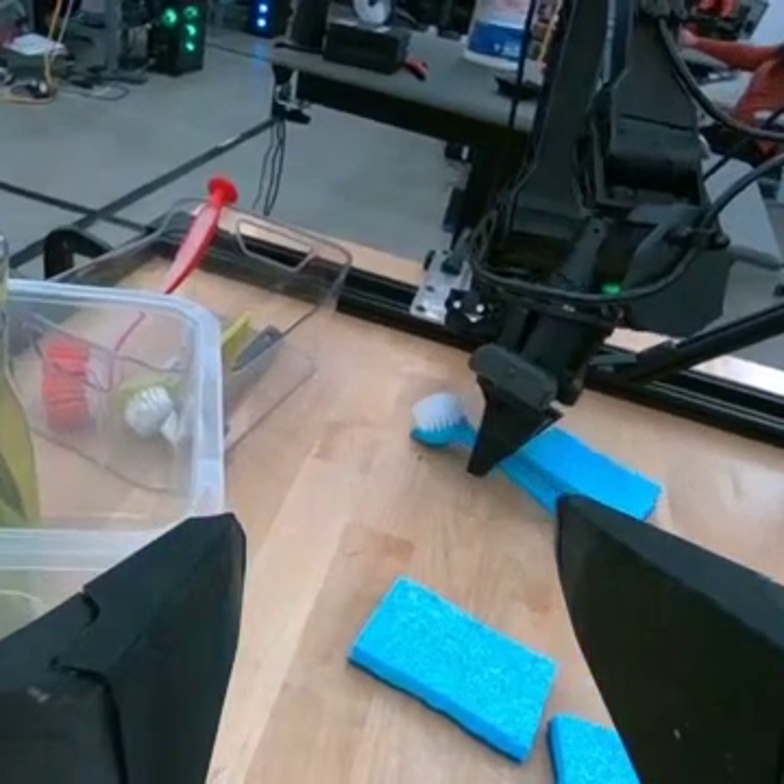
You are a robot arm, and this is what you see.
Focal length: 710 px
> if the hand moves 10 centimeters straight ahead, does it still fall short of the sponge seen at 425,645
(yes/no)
yes
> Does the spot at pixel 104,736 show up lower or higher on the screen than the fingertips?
lower
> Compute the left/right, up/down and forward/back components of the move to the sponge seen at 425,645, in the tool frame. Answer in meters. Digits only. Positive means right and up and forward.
(0.044, -0.207, 0.225)
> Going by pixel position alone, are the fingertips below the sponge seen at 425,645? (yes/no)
no
